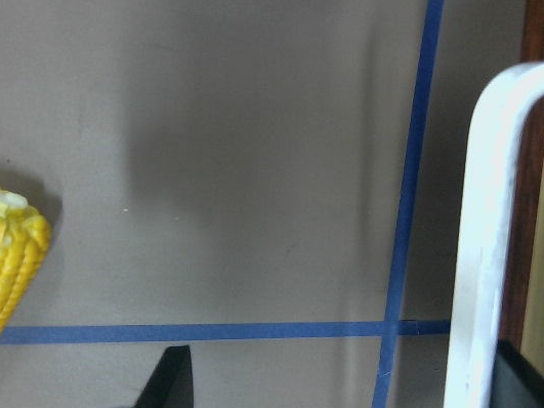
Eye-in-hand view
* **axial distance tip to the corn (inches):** 1.6
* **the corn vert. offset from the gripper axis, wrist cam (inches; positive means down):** -1.3
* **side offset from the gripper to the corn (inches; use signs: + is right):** -5.2
